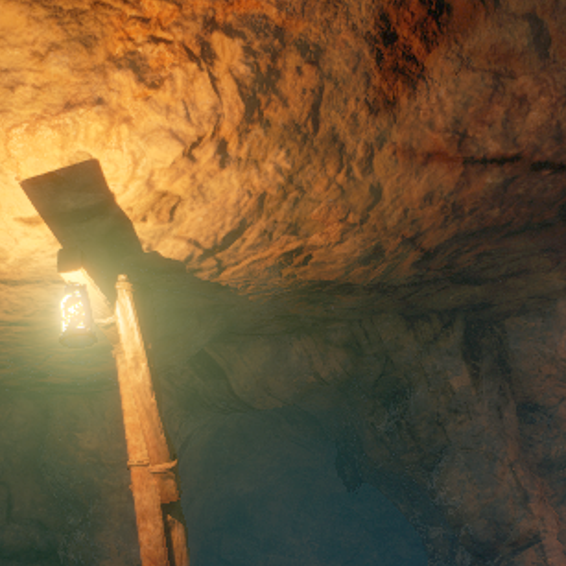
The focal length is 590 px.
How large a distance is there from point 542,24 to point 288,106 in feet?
6.44

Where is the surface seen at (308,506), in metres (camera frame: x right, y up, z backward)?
(0.77, -6.71, -16.70)

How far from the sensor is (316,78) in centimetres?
476

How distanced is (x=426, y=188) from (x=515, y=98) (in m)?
1.01

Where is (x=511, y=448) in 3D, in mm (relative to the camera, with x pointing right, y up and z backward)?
(3963, -2884, -9683)

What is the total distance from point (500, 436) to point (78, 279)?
787 centimetres

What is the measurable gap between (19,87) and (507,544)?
29.9 ft

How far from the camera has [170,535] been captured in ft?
15.5

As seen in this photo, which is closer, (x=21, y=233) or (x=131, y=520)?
(x=21, y=233)

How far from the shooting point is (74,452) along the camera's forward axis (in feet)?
28.0

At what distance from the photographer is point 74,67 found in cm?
405

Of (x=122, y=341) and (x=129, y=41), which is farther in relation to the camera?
(x=122, y=341)

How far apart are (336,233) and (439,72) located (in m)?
1.63

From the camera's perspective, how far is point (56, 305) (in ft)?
19.3

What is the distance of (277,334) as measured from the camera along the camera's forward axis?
29.6 feet

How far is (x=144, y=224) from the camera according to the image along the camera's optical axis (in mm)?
5122

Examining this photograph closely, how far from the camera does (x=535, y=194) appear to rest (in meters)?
5.75

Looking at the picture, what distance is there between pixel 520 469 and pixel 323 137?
7066mm

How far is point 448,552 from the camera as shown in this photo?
10.9 metres

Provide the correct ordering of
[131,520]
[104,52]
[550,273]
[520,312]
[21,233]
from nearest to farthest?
[104,52], [21,233], [131,520], [550,273], [520,312]

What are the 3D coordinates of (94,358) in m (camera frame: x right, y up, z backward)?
(-2.33, -0.99, -7.40)

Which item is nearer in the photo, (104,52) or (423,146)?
(104,52)

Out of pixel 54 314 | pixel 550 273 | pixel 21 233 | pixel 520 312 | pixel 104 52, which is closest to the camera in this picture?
pixel 104 52
